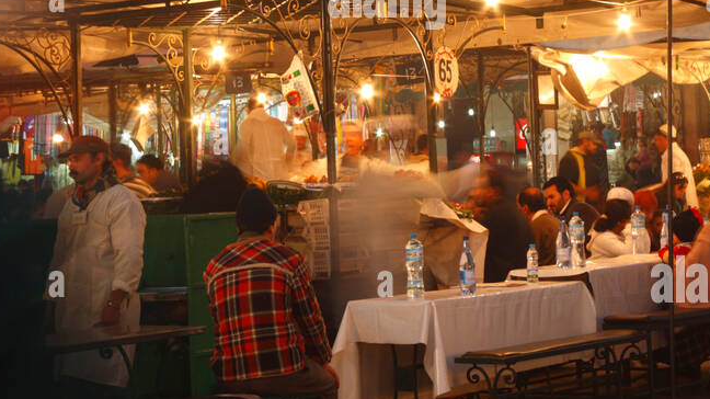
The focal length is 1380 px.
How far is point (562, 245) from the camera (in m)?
9.508
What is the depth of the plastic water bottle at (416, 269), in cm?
824.2
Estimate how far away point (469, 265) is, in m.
8.422
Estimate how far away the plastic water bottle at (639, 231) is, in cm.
1057.0
